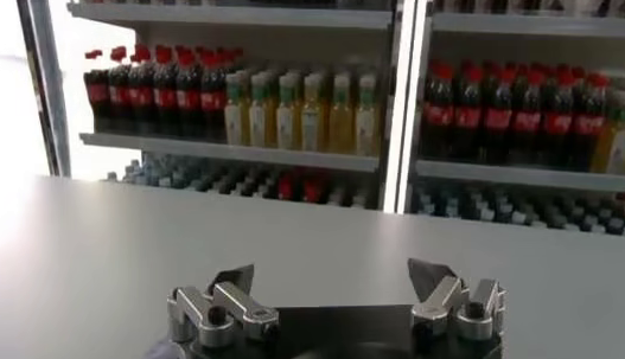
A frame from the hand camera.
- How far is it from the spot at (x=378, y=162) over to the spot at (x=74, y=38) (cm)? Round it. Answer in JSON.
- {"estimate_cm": 160}
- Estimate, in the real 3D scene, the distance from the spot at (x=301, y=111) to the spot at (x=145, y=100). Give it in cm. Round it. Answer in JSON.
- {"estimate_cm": 45}
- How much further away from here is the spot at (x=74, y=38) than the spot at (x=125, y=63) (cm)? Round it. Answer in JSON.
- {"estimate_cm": 63}
